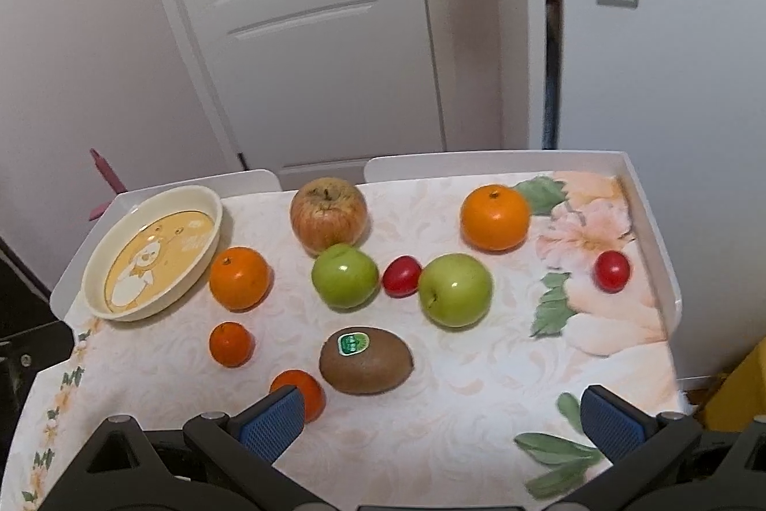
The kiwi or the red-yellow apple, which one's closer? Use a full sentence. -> When the red-yellow apple and the kiwi are compared by distance to the camera, the closer is the kiwi.
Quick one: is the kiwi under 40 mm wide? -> No.
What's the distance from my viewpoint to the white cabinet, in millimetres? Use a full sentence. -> The white cabinet appears at a camera distance of 382 mm.
